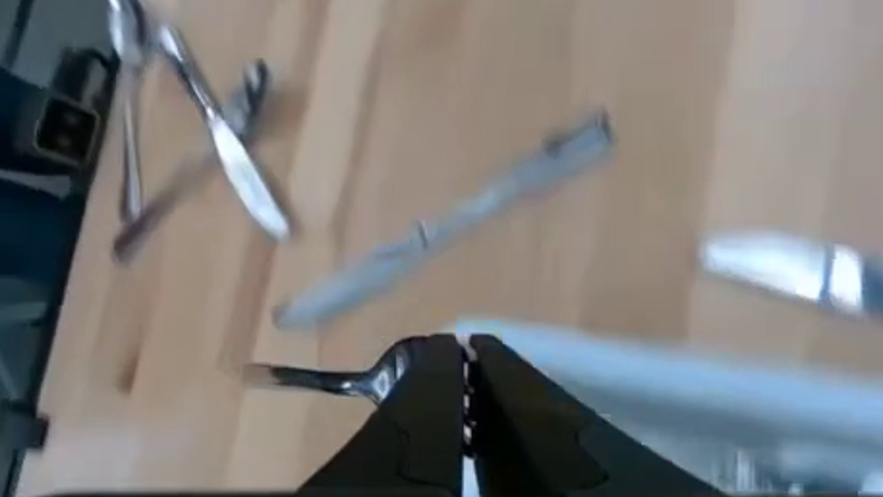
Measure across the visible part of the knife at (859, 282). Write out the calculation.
Real size: about 2.6 cm
Opposite edges: (852, 314), (867, 253)
Size in the image = sqrt((867 - 852)^2 + (314 - 253)^2) = 63 px
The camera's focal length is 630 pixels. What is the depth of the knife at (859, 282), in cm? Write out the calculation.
Depth = focal length * real size / size in the image = 630 * 2.6 / 63 = 26.0 cm
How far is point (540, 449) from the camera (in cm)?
6.7
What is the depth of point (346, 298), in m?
0.358
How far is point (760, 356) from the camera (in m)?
0.266
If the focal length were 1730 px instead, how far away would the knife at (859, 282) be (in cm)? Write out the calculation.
Depth = focal length * real size / size in the image = 1730 * 2.6 / 63 = 71.4 cm
